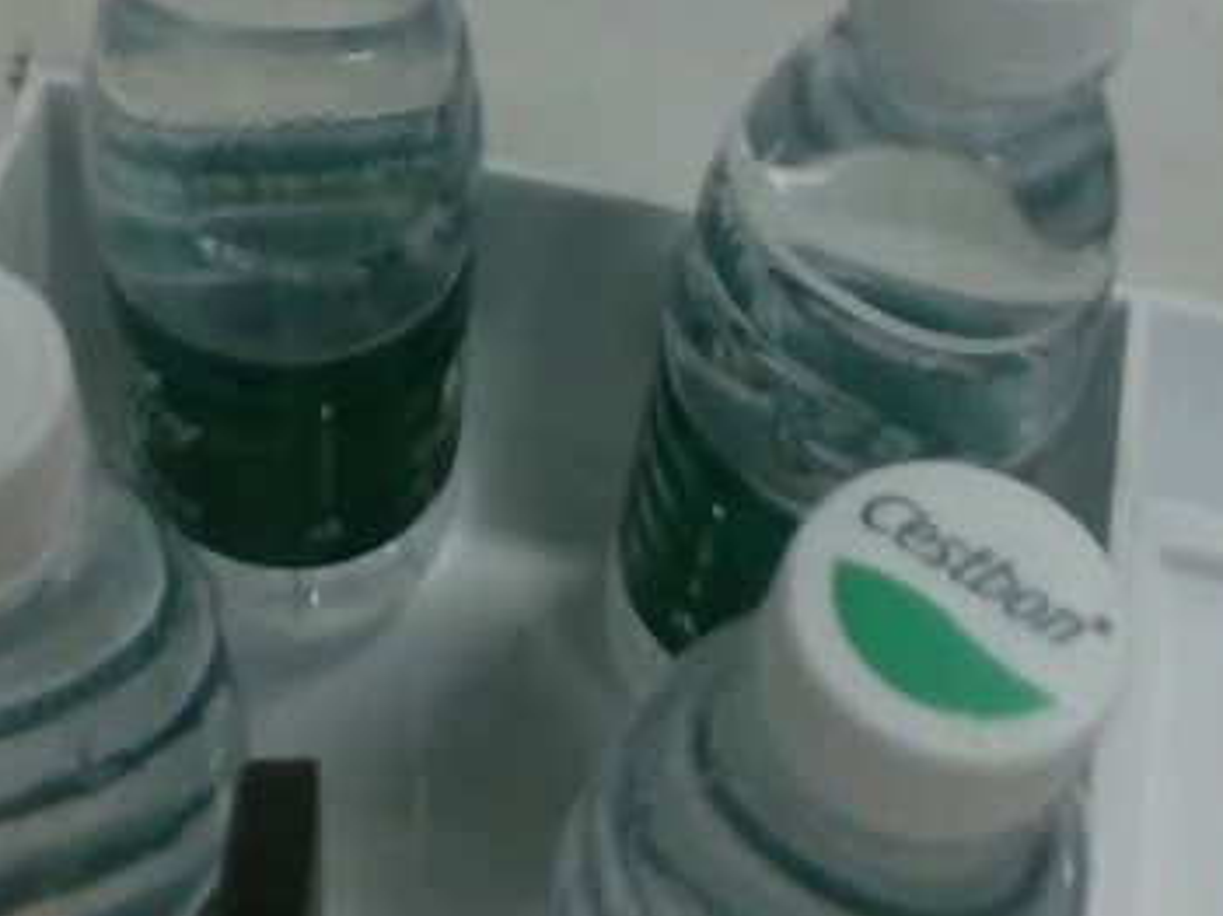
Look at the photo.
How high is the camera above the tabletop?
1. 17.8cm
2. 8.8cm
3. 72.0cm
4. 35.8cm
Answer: 4
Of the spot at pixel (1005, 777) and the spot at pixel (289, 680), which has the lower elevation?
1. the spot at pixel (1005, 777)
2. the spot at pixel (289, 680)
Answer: 2
